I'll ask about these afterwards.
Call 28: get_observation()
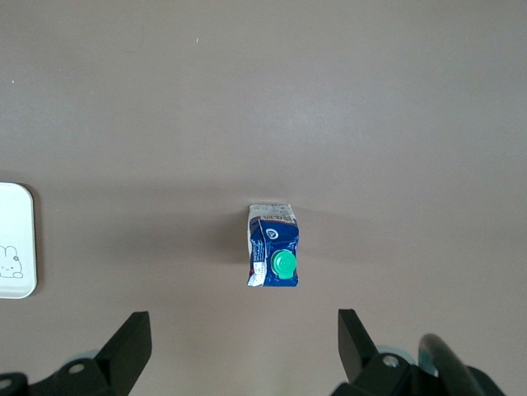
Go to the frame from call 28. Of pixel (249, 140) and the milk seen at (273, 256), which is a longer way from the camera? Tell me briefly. Pixel (249, 140) is the farther one.
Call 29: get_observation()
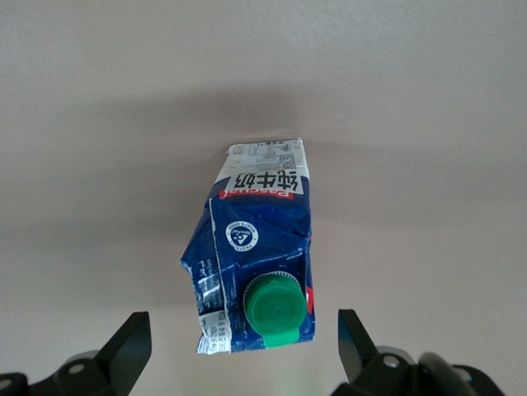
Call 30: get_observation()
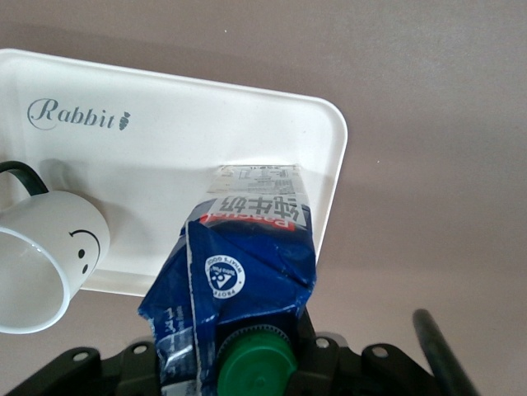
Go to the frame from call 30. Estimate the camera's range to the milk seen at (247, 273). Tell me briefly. Its depth is about 12.3 centimetres.
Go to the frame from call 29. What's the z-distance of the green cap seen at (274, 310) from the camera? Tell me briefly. Its depth is about 15.8 centimetres.
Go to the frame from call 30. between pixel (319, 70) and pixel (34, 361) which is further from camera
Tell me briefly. Pixel (34, 361).
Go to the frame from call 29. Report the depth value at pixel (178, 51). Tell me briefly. I'd say 29.8 centimetres.
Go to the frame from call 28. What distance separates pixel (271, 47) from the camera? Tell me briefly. Close to 54.8 centimetres.
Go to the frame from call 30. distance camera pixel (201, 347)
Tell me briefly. I'd say 11.4 centimetres.
